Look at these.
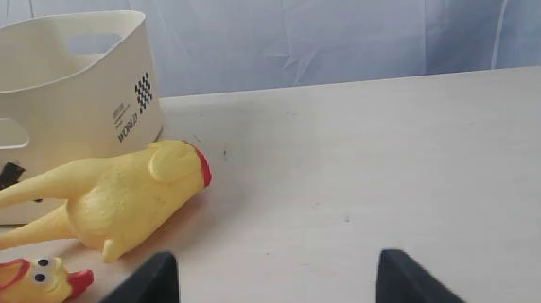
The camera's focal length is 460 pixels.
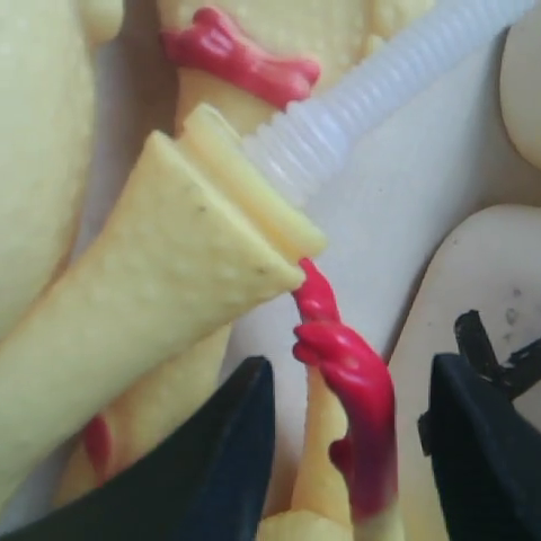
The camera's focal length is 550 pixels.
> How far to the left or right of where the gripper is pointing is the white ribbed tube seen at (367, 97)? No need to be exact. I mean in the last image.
Right by 3mm
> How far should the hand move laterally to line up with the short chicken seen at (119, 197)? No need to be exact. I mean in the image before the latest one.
Left by 123mm
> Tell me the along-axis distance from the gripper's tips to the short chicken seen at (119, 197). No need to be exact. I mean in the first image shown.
238mm
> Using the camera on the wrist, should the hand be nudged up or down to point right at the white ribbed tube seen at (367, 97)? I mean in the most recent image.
Up
